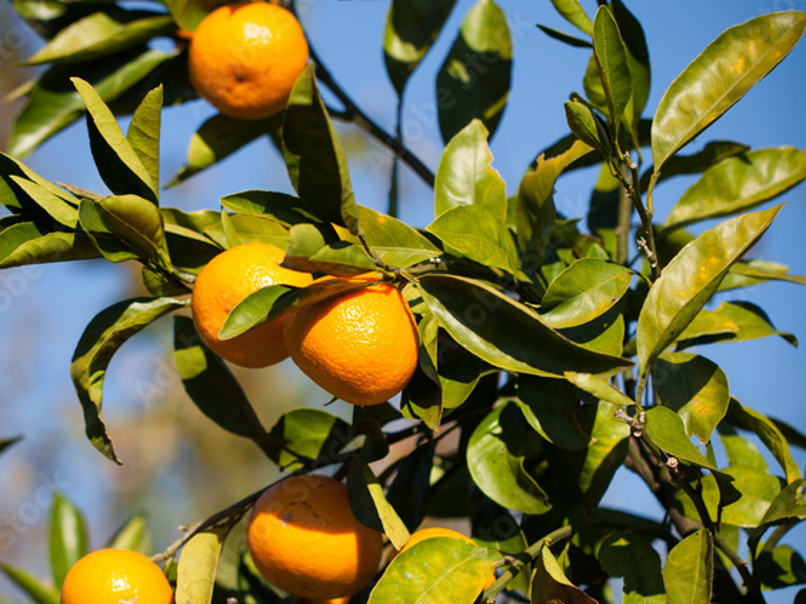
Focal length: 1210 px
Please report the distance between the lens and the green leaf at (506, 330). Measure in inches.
20.9 in from the camera.

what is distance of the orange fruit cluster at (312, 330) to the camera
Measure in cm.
Close to 52.0 cm.

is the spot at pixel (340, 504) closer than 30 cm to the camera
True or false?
False.

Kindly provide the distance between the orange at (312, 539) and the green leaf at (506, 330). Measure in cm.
That's roughly 13.8 cm.

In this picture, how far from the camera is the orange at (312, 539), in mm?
It's 571 mm away.

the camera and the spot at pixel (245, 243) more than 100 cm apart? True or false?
False.

